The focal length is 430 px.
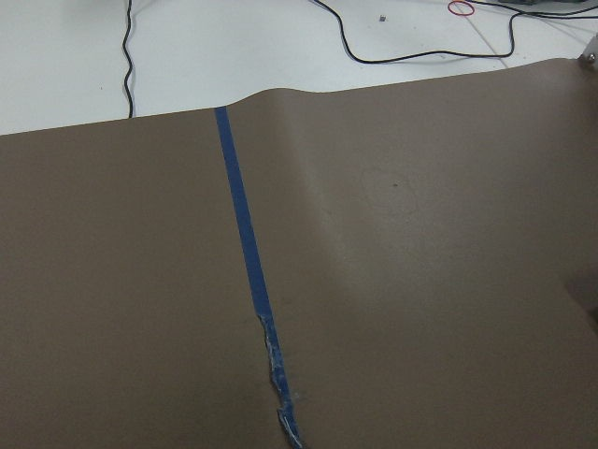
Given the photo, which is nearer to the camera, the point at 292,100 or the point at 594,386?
the point at 594,386

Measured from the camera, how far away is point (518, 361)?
0.863 feet

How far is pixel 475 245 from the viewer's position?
309 millimetres

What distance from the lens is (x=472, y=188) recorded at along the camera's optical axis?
339 millimetres

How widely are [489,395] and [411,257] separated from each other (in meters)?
0.10

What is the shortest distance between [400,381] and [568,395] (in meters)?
0.10

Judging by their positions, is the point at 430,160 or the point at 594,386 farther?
the point at 430,160

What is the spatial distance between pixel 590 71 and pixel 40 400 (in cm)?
53.1

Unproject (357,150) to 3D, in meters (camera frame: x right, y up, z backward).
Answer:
(0.048, 0.063, -0.358)

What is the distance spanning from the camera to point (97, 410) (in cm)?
24.0

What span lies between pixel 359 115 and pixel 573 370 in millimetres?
247

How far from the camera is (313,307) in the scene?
27.9cm

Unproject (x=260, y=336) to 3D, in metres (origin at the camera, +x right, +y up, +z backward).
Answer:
(-0.024, -0.067, -0.268)

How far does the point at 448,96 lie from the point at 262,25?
1.149ft

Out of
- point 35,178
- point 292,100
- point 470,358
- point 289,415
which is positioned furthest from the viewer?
point 292,100

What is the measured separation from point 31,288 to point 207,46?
43.7 centimetres

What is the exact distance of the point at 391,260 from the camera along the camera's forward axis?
0.30 metres

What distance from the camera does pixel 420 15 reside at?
2.197 feet

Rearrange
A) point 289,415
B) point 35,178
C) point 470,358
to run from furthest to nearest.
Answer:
point 35,178, point 470,358, point 289,415

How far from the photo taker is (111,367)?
0.25 m

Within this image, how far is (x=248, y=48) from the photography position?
60.4cm

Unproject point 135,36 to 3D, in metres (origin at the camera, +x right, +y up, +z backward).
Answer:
(-0.230, 0.267, -0.608)

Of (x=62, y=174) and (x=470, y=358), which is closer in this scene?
(x=470, y=358)
